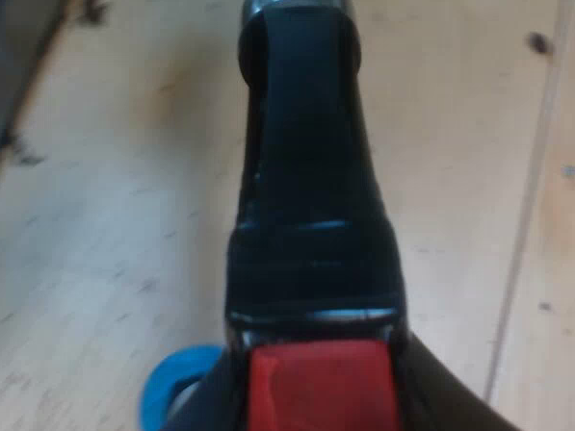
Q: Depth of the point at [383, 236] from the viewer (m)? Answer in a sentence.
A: From where the picture was taken, the point at [383, 236] is about 0.095 meters away.
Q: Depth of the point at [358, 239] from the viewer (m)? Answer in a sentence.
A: From where the picture was taken, the point at [358, 239] is about 0.094 meters away.
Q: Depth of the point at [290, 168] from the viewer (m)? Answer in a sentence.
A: From where the picture was taken, the point at [290, 168] is about 0.102 meters away.
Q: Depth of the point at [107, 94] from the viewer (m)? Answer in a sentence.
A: From where the picture was taken, the point at [107, 94] is about 0.284 meters away.
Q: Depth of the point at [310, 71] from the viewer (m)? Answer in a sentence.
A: From where the picture was taken, the point at [310, 71] is about 0.115 meters away.
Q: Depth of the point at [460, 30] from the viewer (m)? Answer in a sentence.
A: From where the picture was taken, the point at [460, 30] is about 0.318 meters away.
